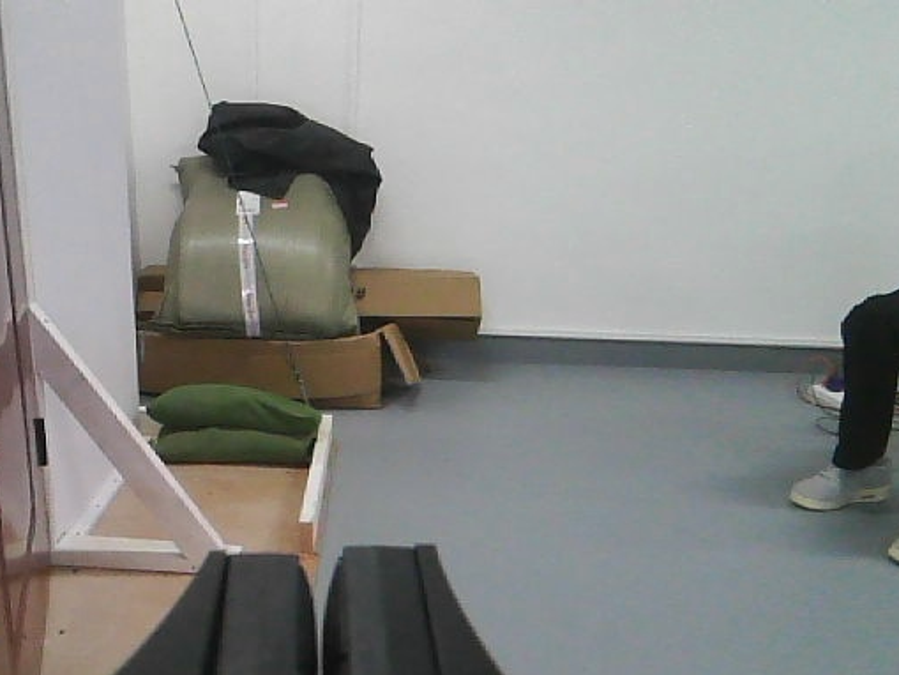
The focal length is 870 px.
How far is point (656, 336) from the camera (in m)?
3.242
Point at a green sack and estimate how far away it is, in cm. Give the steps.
Position in the image: (203, 405)
Opposite edges: (153, 403), (320, 413)
Apparent span = sqrt((320 - 153)^2 + (413 - 403)^2) = 167 px
Physical span ≈ 45.5 cm
Distance = focal length * physical span / apparent span = 870 * 45.5 / 167 = 237.0 cm
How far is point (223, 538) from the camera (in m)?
1.989
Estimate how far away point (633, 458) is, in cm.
249.1
